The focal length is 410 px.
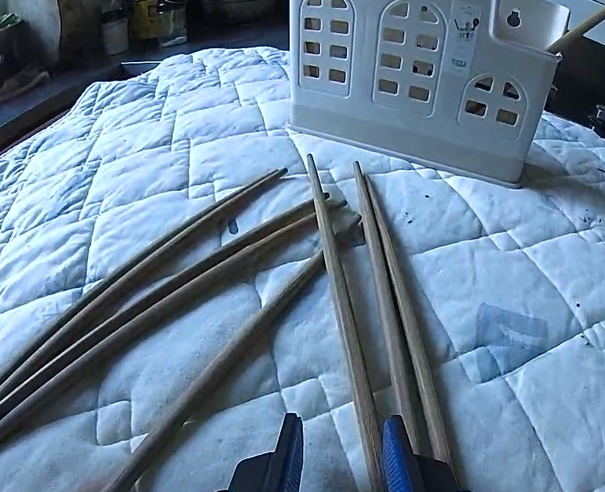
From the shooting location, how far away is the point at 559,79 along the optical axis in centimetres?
71.7

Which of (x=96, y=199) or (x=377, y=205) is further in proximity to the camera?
(x=96, y=199)

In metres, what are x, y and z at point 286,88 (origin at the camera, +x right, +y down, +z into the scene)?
(-0.020, -0.170, 0.414)

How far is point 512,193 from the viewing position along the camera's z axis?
0.262 metres

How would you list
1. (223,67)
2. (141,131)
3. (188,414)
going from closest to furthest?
(188,414) → (141,131) → (223,67)

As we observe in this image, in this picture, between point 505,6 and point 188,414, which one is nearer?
point 188,414

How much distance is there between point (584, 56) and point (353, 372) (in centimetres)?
98.8

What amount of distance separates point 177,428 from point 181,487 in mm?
23

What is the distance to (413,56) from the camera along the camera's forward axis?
0.808 feet

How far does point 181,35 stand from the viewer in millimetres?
795

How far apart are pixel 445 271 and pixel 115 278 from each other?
0.554 feet

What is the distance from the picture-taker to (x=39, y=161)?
1.081 ft

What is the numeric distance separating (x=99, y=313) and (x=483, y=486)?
0.597 feet

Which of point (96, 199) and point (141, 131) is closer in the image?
point (96, 199)

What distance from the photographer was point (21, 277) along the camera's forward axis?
20.2 cm

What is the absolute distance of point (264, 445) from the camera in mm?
130

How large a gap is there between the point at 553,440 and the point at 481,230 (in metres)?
0.134

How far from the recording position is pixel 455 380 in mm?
150

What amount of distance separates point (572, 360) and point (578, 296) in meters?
0.049

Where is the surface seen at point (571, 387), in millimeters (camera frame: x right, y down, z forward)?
(119, 58, 144)

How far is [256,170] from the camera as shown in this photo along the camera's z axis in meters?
0.277

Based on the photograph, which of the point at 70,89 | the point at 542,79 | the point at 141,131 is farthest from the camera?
the point at 70,89

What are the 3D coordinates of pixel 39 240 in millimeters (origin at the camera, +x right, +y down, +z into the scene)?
(-172, -12, 228)
